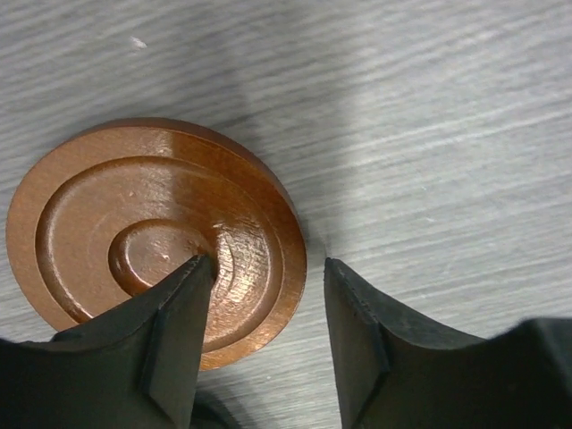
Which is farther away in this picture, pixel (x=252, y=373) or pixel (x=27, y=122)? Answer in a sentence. Pixel (x=252, y=373) is the farther one.
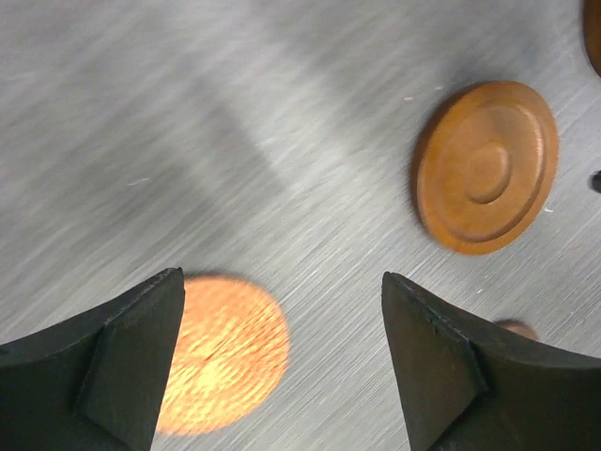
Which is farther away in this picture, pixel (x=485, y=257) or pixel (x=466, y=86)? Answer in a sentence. Pixel (x=485, y=257) is the farther one.
